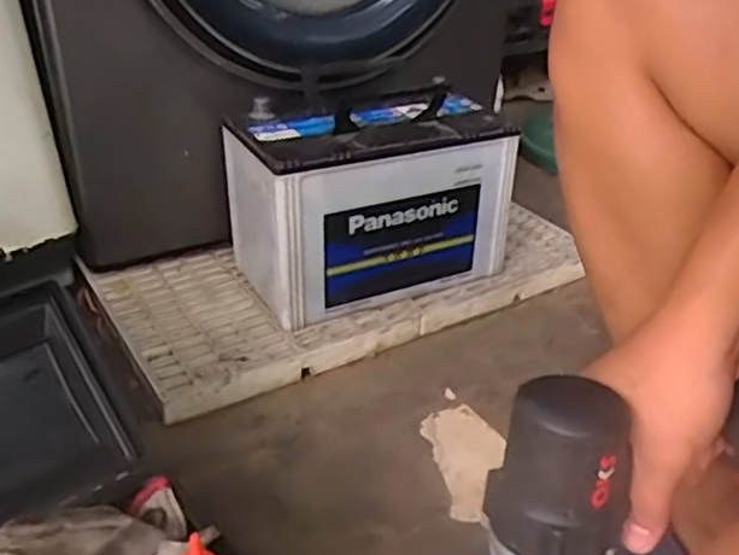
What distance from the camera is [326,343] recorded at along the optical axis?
814mm

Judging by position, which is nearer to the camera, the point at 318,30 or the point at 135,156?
the point at 318,30

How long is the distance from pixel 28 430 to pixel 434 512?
34.2cm

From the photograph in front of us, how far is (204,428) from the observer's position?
74.8 centimetres

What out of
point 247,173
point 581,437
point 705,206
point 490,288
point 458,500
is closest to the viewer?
point 581,437

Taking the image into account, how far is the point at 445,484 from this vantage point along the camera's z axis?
0.679 meters

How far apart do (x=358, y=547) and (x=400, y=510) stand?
2.08 inches

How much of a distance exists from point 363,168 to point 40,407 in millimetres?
369

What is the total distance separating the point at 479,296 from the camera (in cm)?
90.8

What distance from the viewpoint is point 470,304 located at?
898 millimetres

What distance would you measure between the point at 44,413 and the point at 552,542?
1.473 feet

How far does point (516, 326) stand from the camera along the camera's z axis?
91.0cm

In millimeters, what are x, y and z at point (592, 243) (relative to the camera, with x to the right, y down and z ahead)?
(159, -24, 518)

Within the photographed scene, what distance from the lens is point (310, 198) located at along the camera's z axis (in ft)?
2.476

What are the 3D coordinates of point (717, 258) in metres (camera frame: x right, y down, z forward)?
(0.184, -0.010, 0.380)

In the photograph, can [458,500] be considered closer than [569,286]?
Yes

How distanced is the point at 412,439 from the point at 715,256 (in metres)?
0.412

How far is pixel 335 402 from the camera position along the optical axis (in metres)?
0.792

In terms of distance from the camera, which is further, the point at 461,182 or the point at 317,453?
the point at 461,182

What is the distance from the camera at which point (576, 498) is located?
34.4cm

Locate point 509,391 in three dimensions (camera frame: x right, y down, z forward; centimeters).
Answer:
(15.4, 12.5, 80.4)

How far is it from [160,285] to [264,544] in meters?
0.406

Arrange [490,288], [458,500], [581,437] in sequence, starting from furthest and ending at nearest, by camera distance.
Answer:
[490,288] > [458,500] > [581,437]
